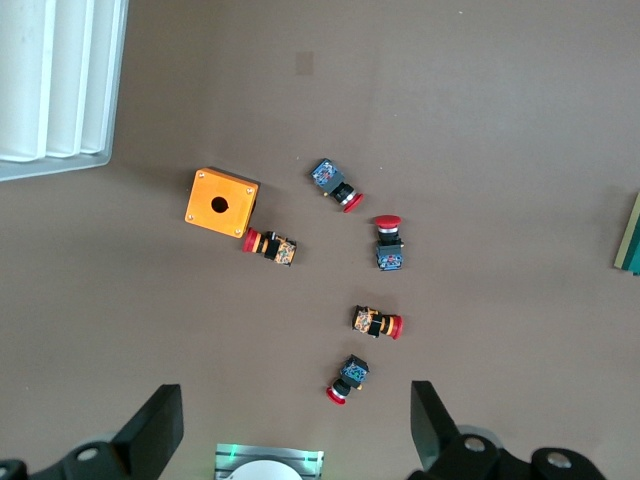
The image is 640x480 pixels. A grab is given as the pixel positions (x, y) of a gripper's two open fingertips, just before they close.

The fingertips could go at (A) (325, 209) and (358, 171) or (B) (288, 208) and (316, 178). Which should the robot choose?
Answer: A

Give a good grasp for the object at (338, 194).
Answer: [[322, 198], [349, 171]]

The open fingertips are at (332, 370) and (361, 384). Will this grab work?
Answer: Yes

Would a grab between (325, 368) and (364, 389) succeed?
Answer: Yes

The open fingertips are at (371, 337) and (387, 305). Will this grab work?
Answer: Yes

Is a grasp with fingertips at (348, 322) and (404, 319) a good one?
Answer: Yes

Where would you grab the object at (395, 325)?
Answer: [[370, 342], [384, 298]]

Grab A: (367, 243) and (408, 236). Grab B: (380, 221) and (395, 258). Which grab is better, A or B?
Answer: A

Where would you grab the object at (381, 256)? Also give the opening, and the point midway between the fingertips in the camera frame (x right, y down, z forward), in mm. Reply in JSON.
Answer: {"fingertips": [[369, 243], [407, 239]], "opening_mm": 58, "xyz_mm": [98, -4, 582]}

